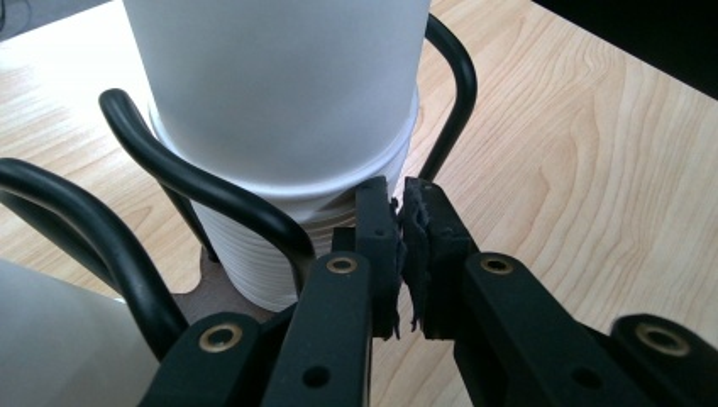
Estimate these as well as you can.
Which one is deeper in the image, the surface at (483,200) or the surface at (373,34)? Use a full sentence.
Seen from the camera, of the surface at (373,34) and the surface at (483,200) the further one is the surface at (483,200).

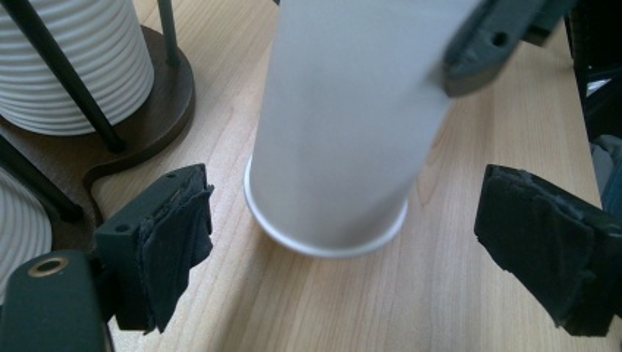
Which one is deeper in the image, the surface at (201,314) or the cup at (345,123)? Use a full sentence.
Seen from the camera, of the cup at (345,123) and the surface at (201,314) the further one is the surface at (201,314).

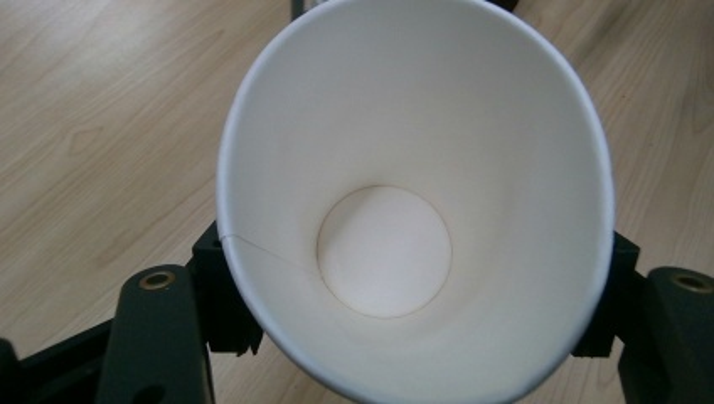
Which one is deeper in the image, the surface at (623,69) or the surface at (85,42)? Use a full sentence.
Seen from the camera, of the surface at (85,42) and the surface at (623,69) the further one is the surface at (623,69).

